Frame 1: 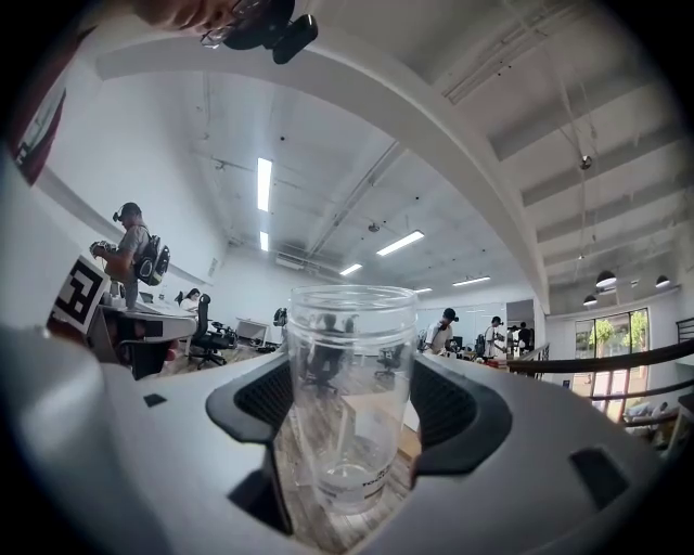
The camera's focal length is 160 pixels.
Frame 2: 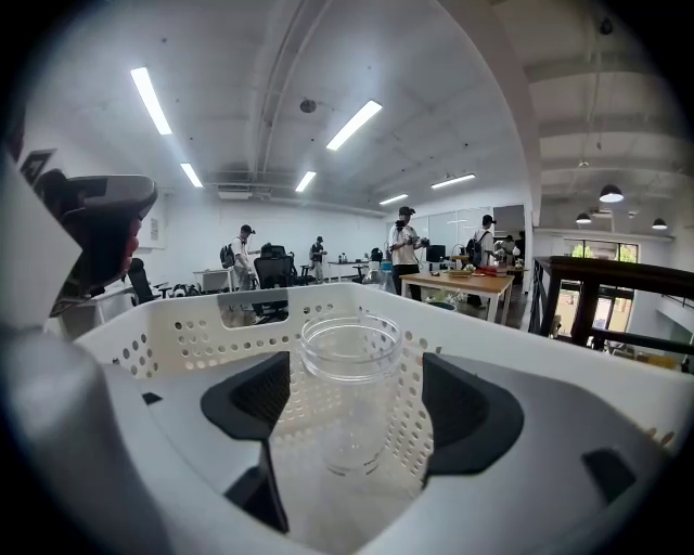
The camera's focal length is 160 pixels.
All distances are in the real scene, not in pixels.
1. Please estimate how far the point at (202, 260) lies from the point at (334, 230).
about 4.46 m
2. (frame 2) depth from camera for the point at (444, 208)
about 4.70 m
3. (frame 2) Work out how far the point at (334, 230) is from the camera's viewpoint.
about 5.92 m
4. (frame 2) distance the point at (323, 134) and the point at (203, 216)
about 4.06 m
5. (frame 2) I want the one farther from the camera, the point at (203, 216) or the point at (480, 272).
the point at (203, 216)
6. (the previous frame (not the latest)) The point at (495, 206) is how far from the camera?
about 0.98 m
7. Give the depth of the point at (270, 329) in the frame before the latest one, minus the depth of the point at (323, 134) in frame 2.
2.09 m
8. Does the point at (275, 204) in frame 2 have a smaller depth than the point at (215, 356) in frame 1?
no
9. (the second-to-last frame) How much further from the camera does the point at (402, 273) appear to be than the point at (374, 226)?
about 3.95 m
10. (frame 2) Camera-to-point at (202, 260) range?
about 3.81 m
